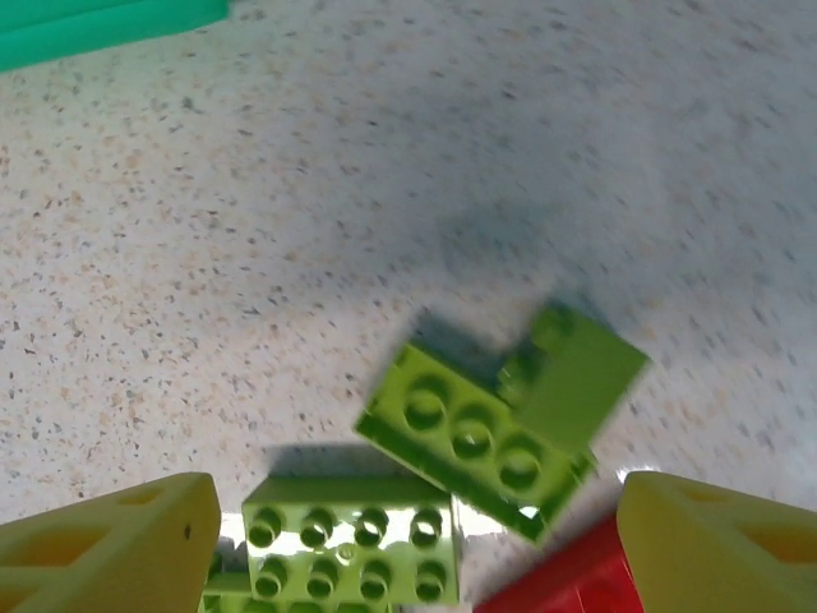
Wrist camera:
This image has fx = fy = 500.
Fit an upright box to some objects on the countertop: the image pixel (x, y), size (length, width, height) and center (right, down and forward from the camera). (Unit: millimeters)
- teal plastic object: [518, 452]; [63, 63, 32]; [26, 27, 137] mm

